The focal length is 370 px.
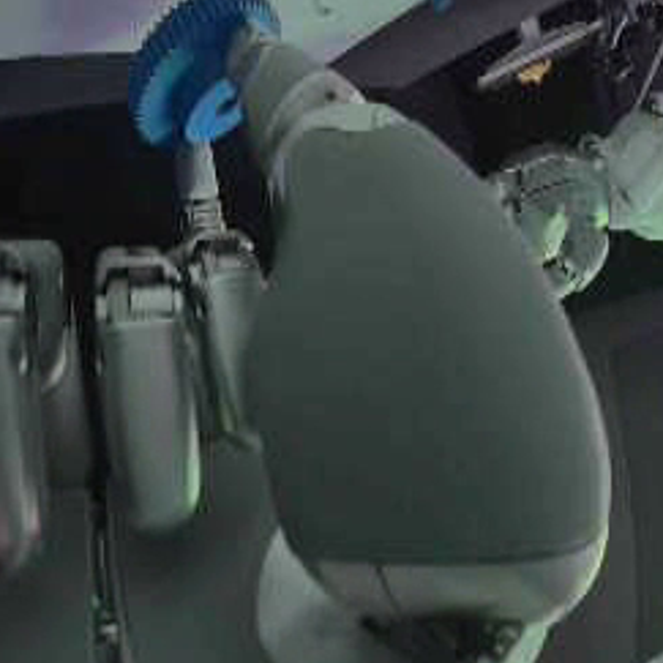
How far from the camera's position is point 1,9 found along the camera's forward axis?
0.073 m

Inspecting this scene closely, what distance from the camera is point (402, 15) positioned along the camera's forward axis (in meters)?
0.275

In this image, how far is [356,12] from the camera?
0.227 m

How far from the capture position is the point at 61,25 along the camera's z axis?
101mm

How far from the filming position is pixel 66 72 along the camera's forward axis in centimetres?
14.2

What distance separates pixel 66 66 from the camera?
0.137 meters

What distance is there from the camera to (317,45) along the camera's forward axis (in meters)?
0.261

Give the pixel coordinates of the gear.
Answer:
(195, 66)
